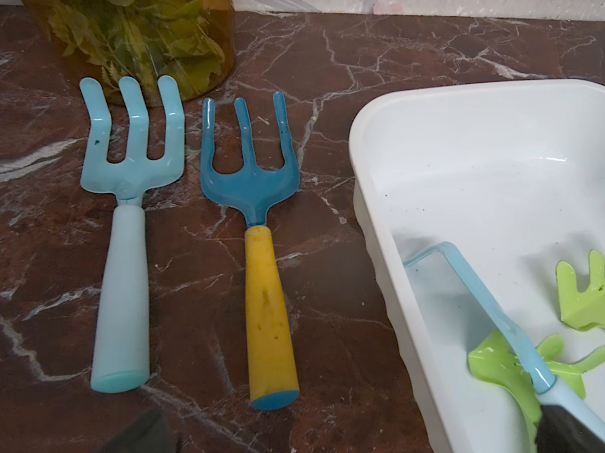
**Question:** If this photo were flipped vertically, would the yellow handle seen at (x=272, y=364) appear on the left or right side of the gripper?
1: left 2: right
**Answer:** 1

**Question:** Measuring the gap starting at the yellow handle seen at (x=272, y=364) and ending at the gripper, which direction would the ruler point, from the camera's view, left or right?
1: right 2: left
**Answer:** 1

